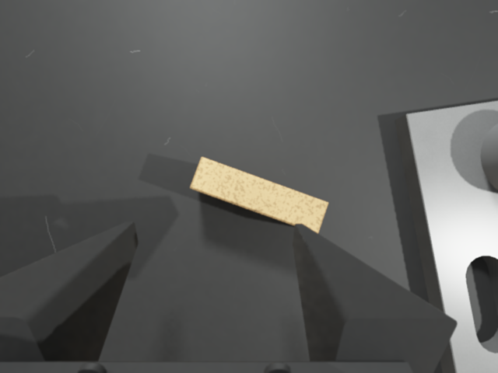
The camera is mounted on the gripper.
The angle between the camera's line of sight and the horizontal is 85 deg.
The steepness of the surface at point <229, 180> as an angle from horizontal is 0 deg.
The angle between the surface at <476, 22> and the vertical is 90 deg.
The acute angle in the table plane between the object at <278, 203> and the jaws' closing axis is 19 deg.
